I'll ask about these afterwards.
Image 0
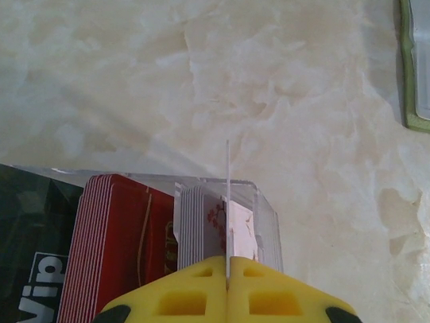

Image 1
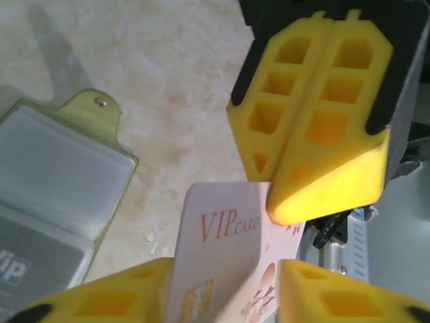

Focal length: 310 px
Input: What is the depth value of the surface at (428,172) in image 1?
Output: 0.619 metres or so.
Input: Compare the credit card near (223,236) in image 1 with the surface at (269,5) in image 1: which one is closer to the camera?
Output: That would be the credit card near (223,236) in image 1.
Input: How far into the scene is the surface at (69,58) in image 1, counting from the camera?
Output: Roughly 0.292 metres from the viewpoint.
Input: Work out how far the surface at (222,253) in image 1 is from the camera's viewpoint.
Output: Somewhere near 0.076 metres.
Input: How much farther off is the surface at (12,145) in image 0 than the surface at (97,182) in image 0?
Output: By about 0.078 metres.
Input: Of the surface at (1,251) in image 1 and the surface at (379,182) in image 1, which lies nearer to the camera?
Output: The surface at (379,182) in image 1 is nearer the lens.
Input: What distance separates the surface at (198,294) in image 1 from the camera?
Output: It's roughly 0.071 metres from the lens.
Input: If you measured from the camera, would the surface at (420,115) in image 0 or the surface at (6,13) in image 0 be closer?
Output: The surface at (420,115) in image 0 sits closer.
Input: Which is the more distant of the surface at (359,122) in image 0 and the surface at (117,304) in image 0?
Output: The surface at (359,122) in image 0 is the farther one.
